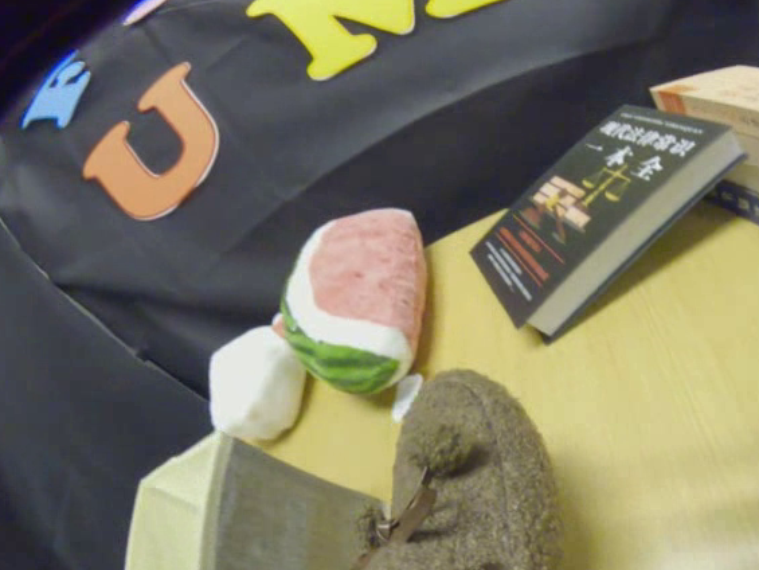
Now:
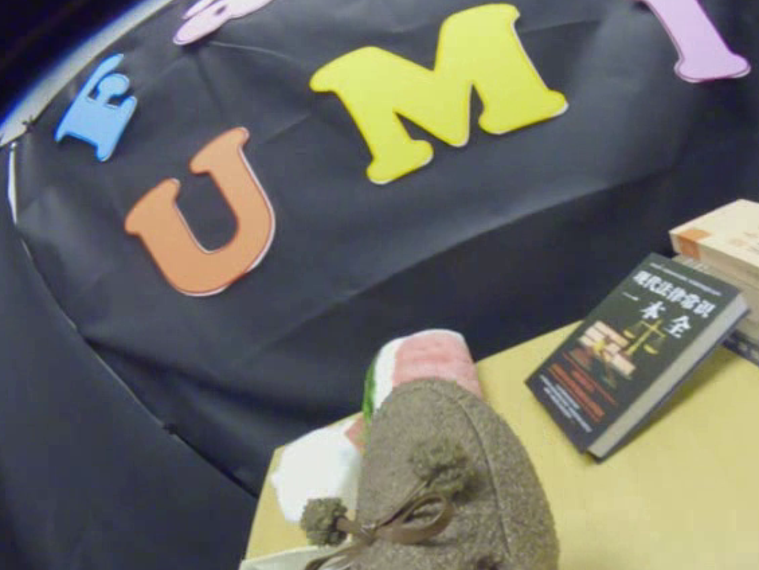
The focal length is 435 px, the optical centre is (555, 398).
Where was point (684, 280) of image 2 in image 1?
[659, 124]
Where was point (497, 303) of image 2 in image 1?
[459, 182]
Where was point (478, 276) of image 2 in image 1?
[432, 151]
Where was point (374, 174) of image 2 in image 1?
[314, 72]
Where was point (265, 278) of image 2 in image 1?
[213, 189]
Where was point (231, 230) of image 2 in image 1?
[178, 152]
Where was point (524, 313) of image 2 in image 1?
[489, 191]
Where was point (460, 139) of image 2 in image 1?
[405, 26]
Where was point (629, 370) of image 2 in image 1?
[583, 222]
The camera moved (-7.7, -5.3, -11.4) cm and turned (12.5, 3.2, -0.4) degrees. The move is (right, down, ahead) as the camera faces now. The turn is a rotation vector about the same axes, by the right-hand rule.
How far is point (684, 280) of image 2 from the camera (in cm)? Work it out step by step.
Same point in image 1: (659, 124)
Lens distortion: too large to triangulate
Depth by eye: about 49.3 cm
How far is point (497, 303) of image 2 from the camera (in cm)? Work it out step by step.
Same point in image 1: (459, 182)
Lens distortion: too large to triangulate
Depth by eye: about 75.5 cm
